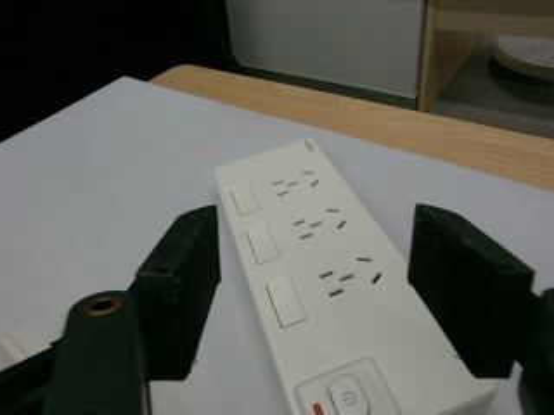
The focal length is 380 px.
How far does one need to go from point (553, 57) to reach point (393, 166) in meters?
1.53

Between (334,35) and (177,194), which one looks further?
(334,35)

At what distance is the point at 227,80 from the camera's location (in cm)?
51.9

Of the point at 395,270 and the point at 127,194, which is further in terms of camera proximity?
the point at 127,194

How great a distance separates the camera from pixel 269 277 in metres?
0.21

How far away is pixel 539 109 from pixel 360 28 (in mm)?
705

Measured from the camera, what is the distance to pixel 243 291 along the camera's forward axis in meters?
0.24

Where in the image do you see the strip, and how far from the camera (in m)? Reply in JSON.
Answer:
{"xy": [315, 267], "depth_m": 0.211}

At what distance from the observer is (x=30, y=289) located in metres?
0.27

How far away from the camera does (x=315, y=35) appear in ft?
4.77

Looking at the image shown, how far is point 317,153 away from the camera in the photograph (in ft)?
0.95

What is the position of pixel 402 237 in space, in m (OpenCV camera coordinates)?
(0.083, 0.020, 0.247)

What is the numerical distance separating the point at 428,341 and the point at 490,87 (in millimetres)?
1626

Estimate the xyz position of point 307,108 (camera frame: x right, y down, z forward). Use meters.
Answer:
(0.035, -0.114, 0.429)

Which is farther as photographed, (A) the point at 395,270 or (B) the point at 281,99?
(B) the point at 281,99

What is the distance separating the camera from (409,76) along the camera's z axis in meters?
1.35

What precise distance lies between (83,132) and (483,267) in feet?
1.49

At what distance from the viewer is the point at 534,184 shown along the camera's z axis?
28.9 centimetres
